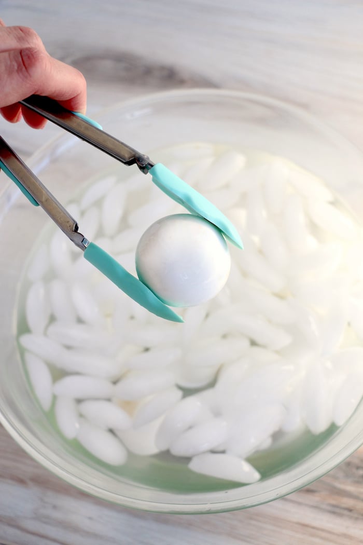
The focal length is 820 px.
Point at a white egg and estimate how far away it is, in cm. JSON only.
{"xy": [183, 259], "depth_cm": 37.7}
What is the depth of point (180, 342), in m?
0.470
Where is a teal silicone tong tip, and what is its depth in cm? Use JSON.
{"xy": [128, 282], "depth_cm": 37.9}
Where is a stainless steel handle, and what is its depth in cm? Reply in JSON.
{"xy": [87, 132], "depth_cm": 40.2}
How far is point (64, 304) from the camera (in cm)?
49.0
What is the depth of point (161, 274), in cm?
38.0
